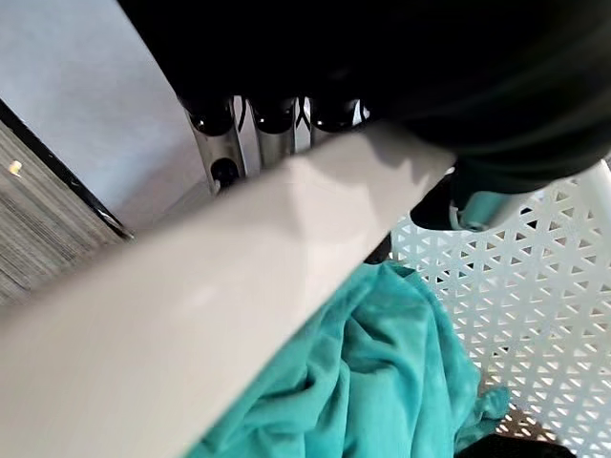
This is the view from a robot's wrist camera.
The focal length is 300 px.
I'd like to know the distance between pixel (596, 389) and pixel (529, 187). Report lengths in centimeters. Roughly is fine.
25
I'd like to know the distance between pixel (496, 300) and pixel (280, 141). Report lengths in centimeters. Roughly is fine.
22
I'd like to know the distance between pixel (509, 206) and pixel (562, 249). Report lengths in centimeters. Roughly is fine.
16
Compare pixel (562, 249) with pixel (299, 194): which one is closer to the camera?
pixel (299, 194)
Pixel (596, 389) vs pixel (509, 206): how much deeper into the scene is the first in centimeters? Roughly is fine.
14
